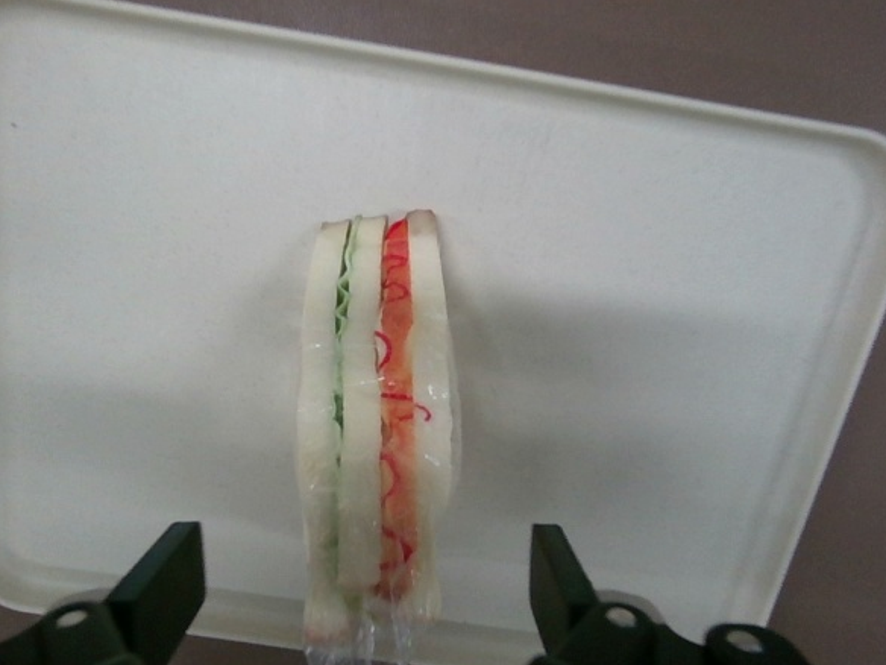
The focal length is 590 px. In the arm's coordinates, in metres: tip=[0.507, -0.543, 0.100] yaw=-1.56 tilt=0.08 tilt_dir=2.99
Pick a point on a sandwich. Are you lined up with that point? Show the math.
Sandwich: at (377, 428)
Spot straight below the gripper: (376, 498)
Gap right in the image ≈ 0.000 m
Gap up in the image ≈ 0.021 m
Image right, in the arm's axes = (cos(yaw), sin(yaw)) = (cos(-1.56), sin(-1.56)) = (0.011, -1.000)
Image up, in the arm's axes = (-sin(yaw), cos(yaw)) = (1.000, 0.011)
Move = gap right × image right + gap up × image up = 0.000 × (0.011, -1.000) + 0.021 × (1.000, 0.011) = (0.021, 0.000) m
Target = tip + move = (0.507, -0.543) + (0.021, 0.000) = (0.528, -0.543) m
Distance to move = √(0.021² + 0.000²) = 0.021 m
Lined up (within 0.02 m)? 0.021 ≥ 0.02, so no
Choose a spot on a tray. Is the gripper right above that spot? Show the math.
Tray: at (123, 278)
Spot straight below the gripper: (376, 498)
Gap right in the image ≈ -0.108 m
Gap up in the image ≈ 0.060 m
Image right, in the arm's axes = (cos(yaw), sin(yaw)) = (cos(-1.56), sin(-1.56)) = (0.011, -1.000)
Image up, in the arm's axes = (-sin(yaw), cos(yaw)) = (1.000, 0.011)
Move = gap right × image right + gap up × image up = -0.108 × (0.011, -1.000) + 0.060 × (1.000, 0.011) = (0.059, 0.109) m
Target = tip + move = (0.507, -0.543) + (0.059, 0.109) = (0.566, -0.434) m
Distance to move = √(0.059² + 0.109²) = 0.124 m
Lined up (within 0.02 m)? 0.124 ≥ 0.02, so no
